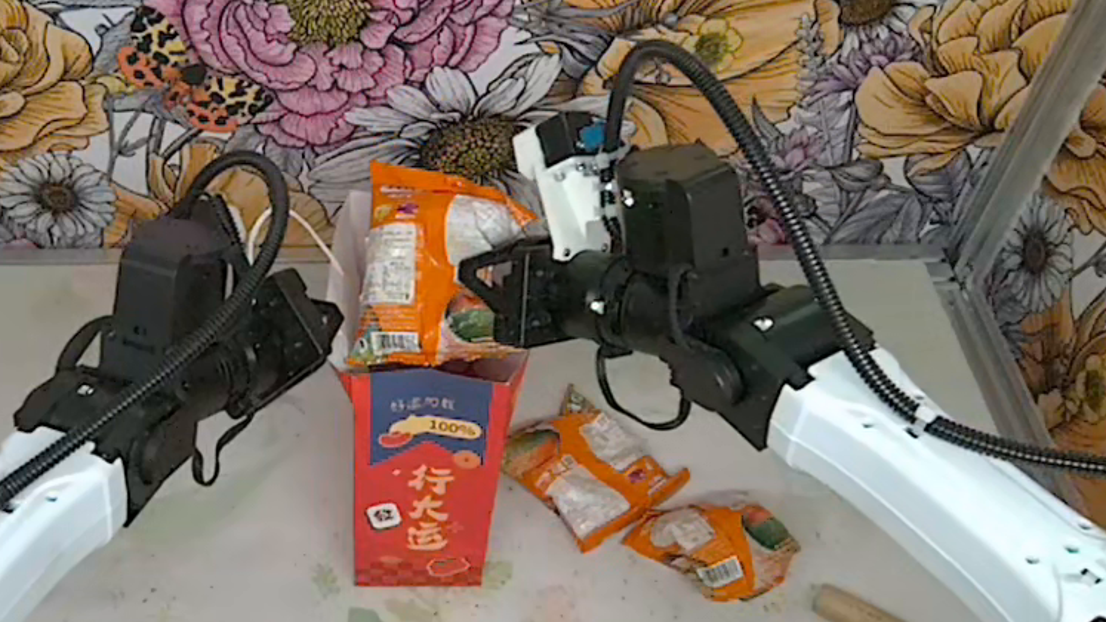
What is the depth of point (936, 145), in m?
1.179
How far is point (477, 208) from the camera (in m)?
0.800
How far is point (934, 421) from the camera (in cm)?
53.0
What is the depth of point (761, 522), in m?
0.922
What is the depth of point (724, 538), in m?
0.919
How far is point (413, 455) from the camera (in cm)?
83.7
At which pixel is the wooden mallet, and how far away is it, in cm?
(860, 619), 94.2 cm
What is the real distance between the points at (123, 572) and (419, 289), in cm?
39.7
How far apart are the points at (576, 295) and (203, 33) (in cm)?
53.8
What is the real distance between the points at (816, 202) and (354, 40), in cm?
54.5
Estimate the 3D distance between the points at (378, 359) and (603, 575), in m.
0.323
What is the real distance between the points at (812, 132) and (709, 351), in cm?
66.3
